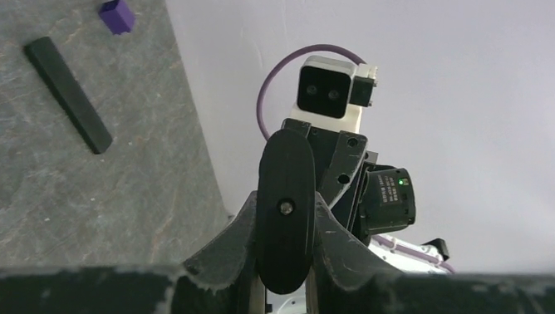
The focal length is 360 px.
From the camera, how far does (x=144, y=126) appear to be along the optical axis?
0.60 meters

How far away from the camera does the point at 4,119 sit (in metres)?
0.37

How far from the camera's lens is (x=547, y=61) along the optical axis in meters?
0.71

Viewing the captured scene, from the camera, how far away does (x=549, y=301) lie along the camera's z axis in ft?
0.10

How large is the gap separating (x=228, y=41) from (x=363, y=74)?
594mm

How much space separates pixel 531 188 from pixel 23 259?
926 millimetres

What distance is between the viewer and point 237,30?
2.620 feet

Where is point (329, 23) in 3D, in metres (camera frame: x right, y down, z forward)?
(0.112, -0.287, 0.764)

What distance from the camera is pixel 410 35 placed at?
0.74 metres

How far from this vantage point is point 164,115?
0.68 meters

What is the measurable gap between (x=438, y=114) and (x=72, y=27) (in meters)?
0.70

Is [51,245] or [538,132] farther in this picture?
[538,132]

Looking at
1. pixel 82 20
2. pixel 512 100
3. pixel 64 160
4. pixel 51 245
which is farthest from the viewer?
pixel 512 100

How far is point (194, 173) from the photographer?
750 mm

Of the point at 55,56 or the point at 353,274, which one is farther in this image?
the point at 55,56

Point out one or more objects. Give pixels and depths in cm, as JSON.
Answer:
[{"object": "near-identical black remote", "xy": [67, 95], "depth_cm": 44.0}]

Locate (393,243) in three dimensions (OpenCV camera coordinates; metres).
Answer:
(0.147, 0.110, 0.449)

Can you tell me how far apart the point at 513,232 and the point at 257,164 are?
0.62 meters
